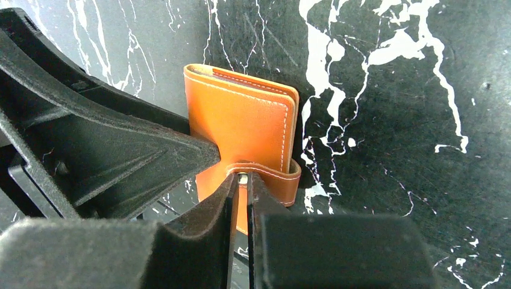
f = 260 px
- the card holder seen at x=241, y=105 observed depth: 135 millimeters
